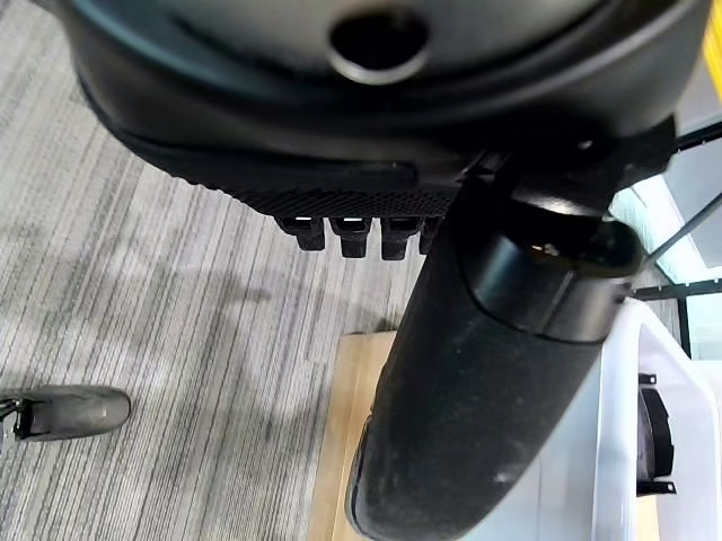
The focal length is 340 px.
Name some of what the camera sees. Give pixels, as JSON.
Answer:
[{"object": "wooden board", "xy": [344, 428]}]

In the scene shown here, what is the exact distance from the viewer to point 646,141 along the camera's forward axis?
54 millimetres

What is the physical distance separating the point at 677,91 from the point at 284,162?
0.202ft

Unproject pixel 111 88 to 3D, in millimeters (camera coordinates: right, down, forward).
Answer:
(-37, -28, 47)

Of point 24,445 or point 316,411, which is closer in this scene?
point 24,445

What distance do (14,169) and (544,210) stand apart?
66.3 cm

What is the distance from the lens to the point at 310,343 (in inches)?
25.57

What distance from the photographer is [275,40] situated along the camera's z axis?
1.69 inches

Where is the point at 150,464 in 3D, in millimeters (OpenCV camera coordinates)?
(-326, 258, 498)

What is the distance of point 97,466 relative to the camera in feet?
1.535

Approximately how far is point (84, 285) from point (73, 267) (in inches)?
1.11

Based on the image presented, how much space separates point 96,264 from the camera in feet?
1.609

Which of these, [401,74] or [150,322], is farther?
[150,322]

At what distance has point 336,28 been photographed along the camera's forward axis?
4.2cm

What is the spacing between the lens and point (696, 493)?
1.501ft

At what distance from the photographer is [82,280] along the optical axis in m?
0.481

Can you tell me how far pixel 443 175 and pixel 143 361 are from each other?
0.583 meters

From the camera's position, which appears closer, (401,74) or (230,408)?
(401,74)
